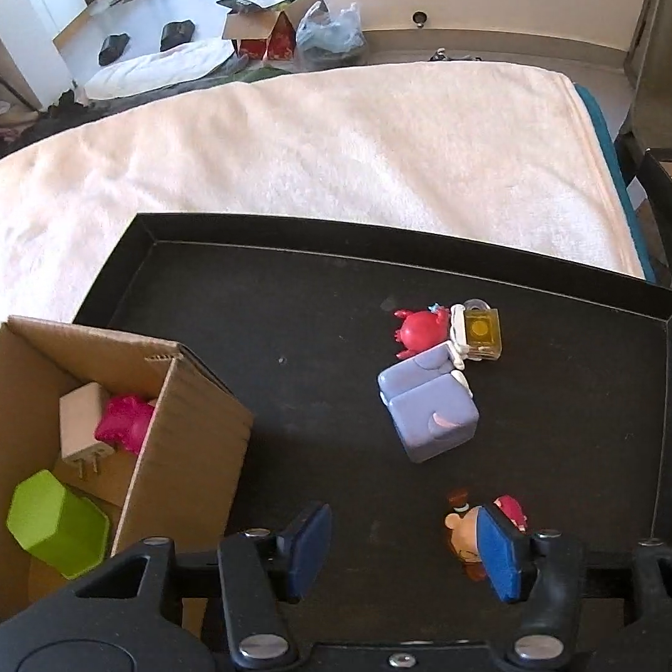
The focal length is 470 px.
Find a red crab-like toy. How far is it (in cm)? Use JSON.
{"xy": [420, 328], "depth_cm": 26.4}
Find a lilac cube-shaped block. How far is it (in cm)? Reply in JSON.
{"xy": [430, 406], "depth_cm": 22.9}
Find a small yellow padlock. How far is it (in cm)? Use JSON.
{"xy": [480, 331], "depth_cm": 26.2}
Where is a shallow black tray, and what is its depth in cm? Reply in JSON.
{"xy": [276, 287], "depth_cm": 30.9}
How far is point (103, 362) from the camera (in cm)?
22.0
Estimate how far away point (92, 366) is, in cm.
23.2
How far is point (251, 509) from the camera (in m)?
0.258
